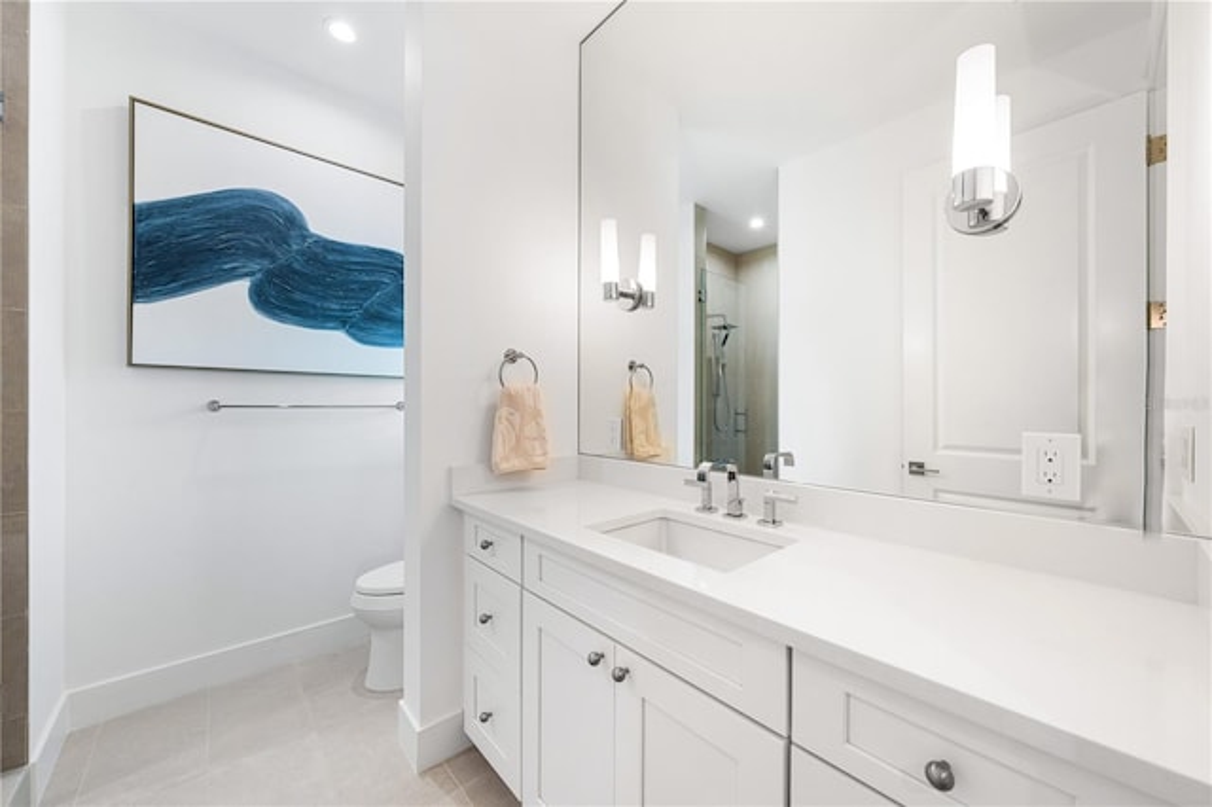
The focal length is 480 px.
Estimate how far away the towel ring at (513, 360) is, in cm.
167.3
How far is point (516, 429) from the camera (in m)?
1.601
